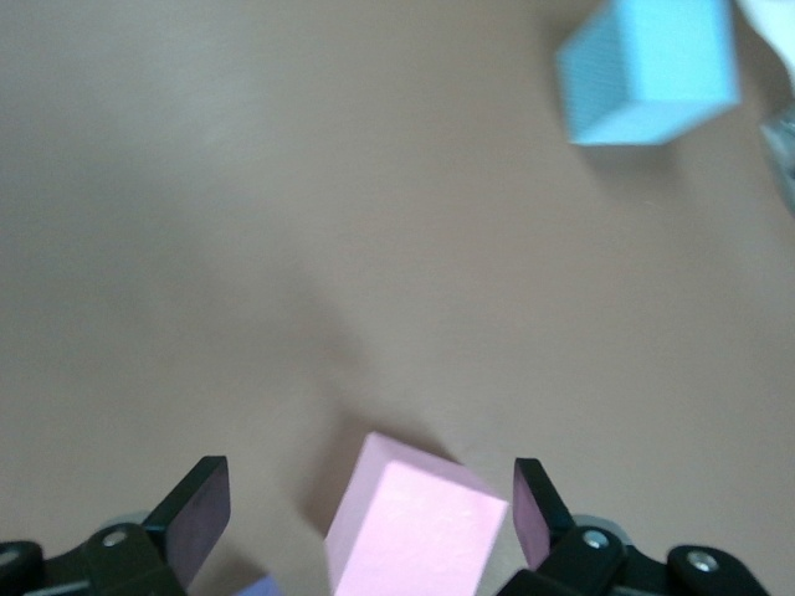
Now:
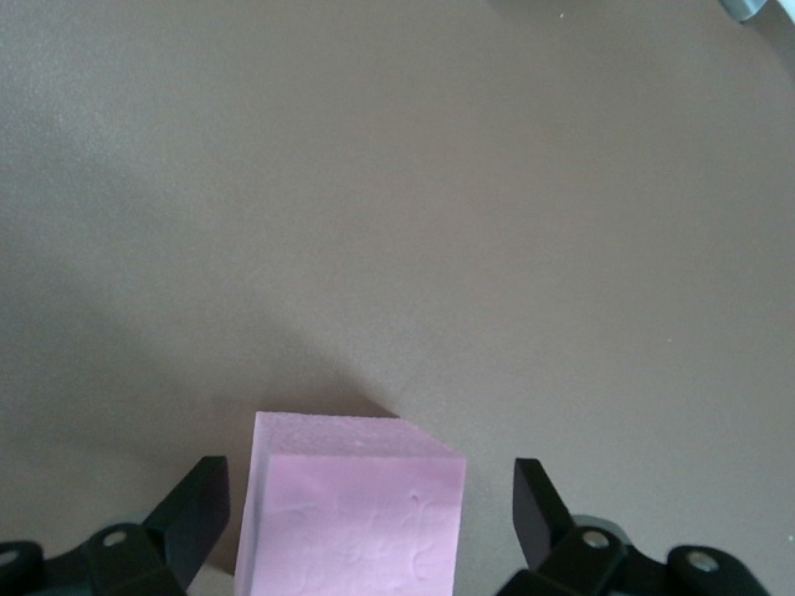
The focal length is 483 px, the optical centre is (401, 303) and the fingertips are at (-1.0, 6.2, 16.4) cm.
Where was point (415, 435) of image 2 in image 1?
[473, 478]
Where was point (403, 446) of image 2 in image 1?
[467, 482]
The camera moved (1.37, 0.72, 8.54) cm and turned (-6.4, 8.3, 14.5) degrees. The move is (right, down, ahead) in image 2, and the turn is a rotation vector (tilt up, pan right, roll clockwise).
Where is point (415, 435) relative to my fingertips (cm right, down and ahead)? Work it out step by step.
In image 1: (473, 478)
Lens distortion: small
With the camera's turn undone = (473, 478) rotated by (6.4, -8.3, -14.5) degrees = (435, 404)
Disparity in y = 404 - 435 = -31 px
Pixels from centre = 404 - 303 = 101 px
Depth = (focal length × move down - pixels from centre × move ahead) / disparity = (483 × 0.72 - 101 × 8.54) / (-31) = (347.76 - 862.54) / (-31) = -514.78 / (-31) = 16.6 cm
Right of the camera = (x - centre x) × depth / focal length = (415 - 401) × 16.6 / 483 = 0.5 cm
Down from the camera = (y - centre y) × depth / focal length = (435 - 303) × 16.6 / 483 = 4.5 cm
Offset = (right, down, depth) - fingertips = (0.5, 4.5, 16.6) - (-1.0, 6.2, 16.4) = (1.5, -1.7, 0.2) cm
Would closing now pinch that exact spot? maybe
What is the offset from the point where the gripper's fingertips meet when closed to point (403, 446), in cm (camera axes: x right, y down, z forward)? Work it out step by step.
In image 1: (467, 482)
Lens distortion: small
With the camera's turn undone = (467, 482) rotated by (6.4, -8.3, -14.5) degrees = (430, 409)
Disparity in y = 409 - 446 = -37 px
Pixels from centre = 409 - 303 = 106 px
Depth = (focal length × move down - pixels from centre × move ahead) / disparity = (483 × 0.72 - 106 × 8.54) / (-37) = (347.76 - 905.24) / (-37) = -557.48 / (-37) = 15.1 cm
Right of the camera = (x - centre x) × depth / focal length = (403 - 401) × 15.1 / 483 = 0.1 cm
Down from the camera = (y - centre y) × depth / focal length = (446 - 303) × 15.1 / 483 = 4.5 cm
Offset = (right, down, depth) - fingertips = (0.1, 4.5, 15.1) - (-1.0, 6.2, 16.4) = (1.1, -1.7, -1.3) cm
Would closing now pinch that exact spot? no
